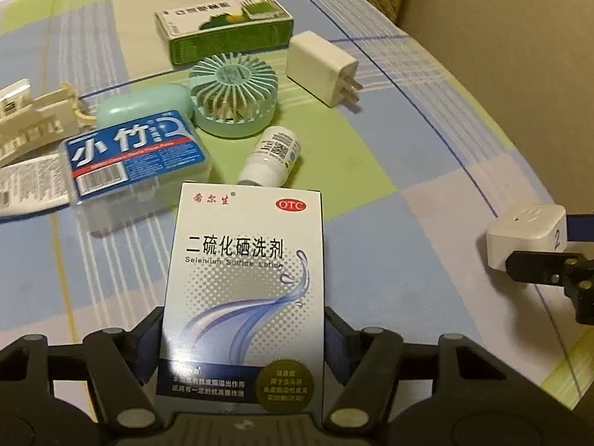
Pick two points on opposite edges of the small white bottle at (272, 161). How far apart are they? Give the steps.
Actual size ≈ 2.6 cm
Edge pixels: (252, 151), (291, 172)
Size in the image = √((291 - 252)² + (172 - 151)²) = 44 px
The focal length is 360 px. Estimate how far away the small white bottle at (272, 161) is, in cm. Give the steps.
Distance = focal length · actual size / size in the image = 360 · 2.6 / 44 = 21.3 cm
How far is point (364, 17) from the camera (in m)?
0.357
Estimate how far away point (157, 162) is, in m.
0.195
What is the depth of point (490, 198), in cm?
24.1
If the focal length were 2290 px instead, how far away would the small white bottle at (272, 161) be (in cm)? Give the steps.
Distance = focal length · actual size / size in the image = 2290 · 2.6 / 44 = 135.3 cm
